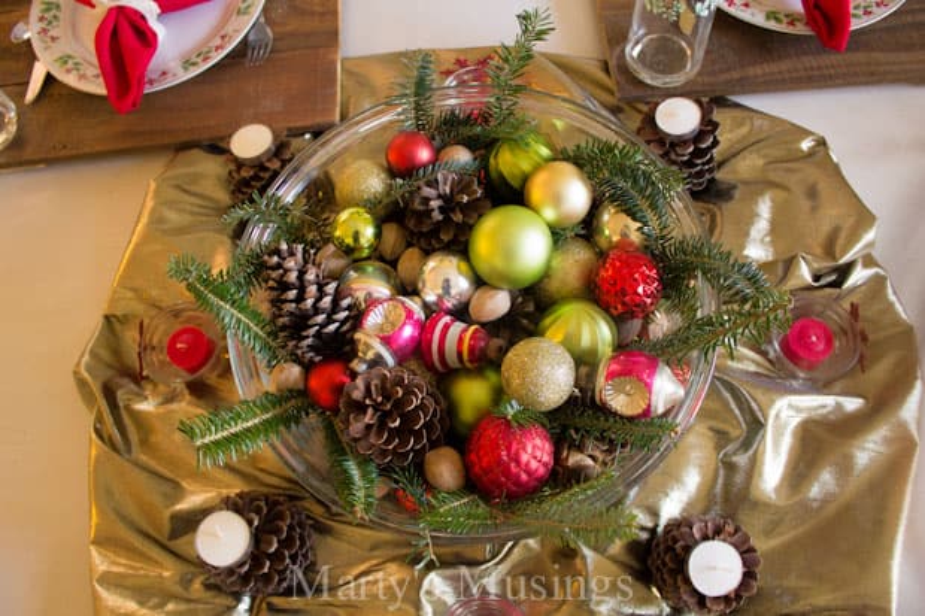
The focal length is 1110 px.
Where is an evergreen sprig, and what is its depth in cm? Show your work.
Location: (243, 427)
Opposite edges: (193, 443), (308, 403)
Size in pixels = √((308 − 193)² + (443 − 403)²) = 122 px
Real size ≈ 8.1 cm
Depth = focal length × real size / size in pixels = 1110 × 8.1 / 122 = 73.7 cm
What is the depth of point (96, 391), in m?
0.912
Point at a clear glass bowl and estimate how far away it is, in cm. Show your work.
Location: (372, 143)
Opposite edges: (323, 497), (560, 99)
Size in pixels = √((560 − 323)² + (497 − 99)²) = 463 px
Real size ≈ 37.9 cm
Depth = focal length × real size / size in pixels = 1110 × 37.9 / 463 = 90.9 cm
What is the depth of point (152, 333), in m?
0.935
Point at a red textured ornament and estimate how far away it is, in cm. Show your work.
Location: (508, 458)
Opposite edges: (466, 451), (551, 464)
Size in pixels = √((551 − 466)² + (464 − 451)²) = 86 px
Real size ≈ 5.8 cm
Depth = focal length × real size / size in pixels = 1110 × 5.8 / 86 = 74.9 cm
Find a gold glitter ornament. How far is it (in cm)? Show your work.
Location: (537, 373)
Opposite edges: (506, 354), (570, 394)
Size in pixels = √((570 − 506)² + (394 − 354)²) = 75 px
Real size ≈ 5.1 cm
Depth = focal length × real size / size in pixels = 1110 × 5.1 / 75 = 75.5 cm
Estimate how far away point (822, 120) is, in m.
1.007
